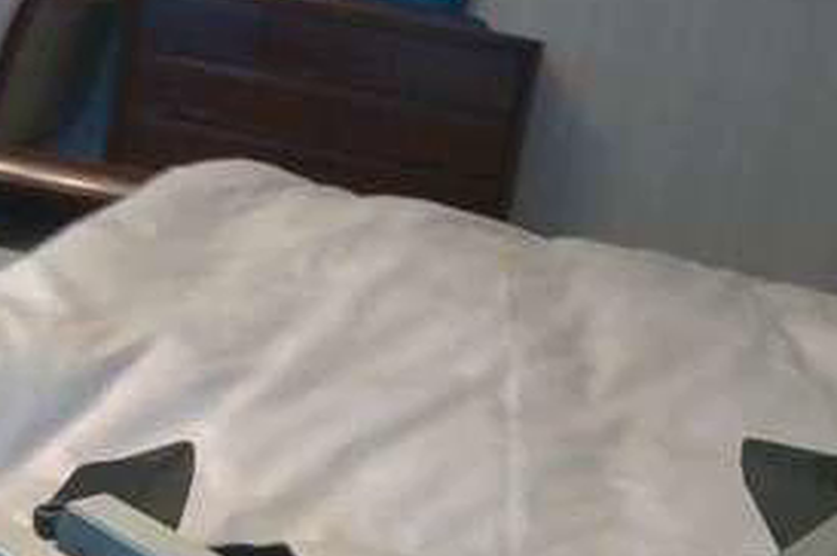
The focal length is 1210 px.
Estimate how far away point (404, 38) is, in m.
3.302
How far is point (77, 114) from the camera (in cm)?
369.1
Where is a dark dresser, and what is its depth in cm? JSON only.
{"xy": [361, 96], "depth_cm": 333.1}
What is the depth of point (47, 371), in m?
0.848
